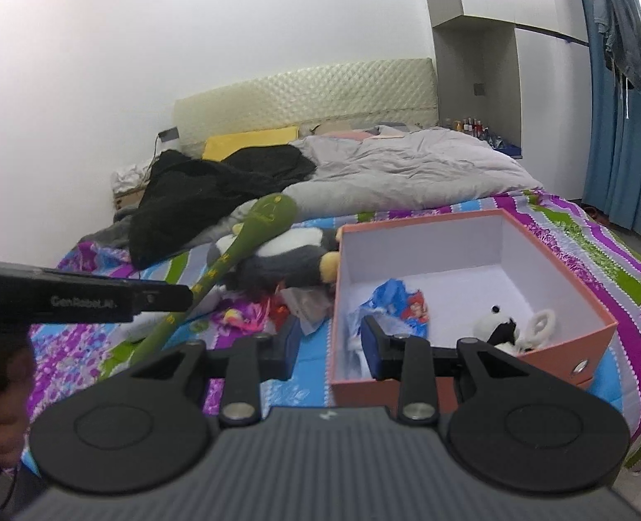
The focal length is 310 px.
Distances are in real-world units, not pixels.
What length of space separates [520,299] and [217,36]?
2321 mm

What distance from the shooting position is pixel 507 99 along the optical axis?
1.552 metres

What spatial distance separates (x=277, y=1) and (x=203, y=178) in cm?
171.8

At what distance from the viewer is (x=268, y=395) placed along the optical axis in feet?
1.254

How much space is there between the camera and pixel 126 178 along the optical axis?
5.744ft

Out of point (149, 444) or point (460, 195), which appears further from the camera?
point (460, 195)

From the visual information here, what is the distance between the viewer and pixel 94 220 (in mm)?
1595

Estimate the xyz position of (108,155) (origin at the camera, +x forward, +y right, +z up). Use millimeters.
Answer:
(1664, -1473, 702)

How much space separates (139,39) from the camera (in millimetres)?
1583

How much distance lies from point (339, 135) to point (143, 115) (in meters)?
1.646

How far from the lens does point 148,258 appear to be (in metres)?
0.770

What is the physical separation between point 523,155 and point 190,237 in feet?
6.415

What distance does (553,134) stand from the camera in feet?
4.917

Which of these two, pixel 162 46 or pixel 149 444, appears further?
pixel 162 46

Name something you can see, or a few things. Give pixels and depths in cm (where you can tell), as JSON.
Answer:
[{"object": "small panda plush", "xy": [496, 326], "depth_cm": 33.7}, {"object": "grey duvet", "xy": [408, 171]}, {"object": "black garment", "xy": [201, 195], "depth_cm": 76.8}, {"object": "open pink box", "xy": [590, 331]}, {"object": "long green soft club", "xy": [242, 245], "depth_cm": 56.2}]

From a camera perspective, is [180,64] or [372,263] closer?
[372,263]

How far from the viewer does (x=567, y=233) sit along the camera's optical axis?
1.872ft

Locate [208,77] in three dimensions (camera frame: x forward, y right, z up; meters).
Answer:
(1.815, -0.818, 1.300)
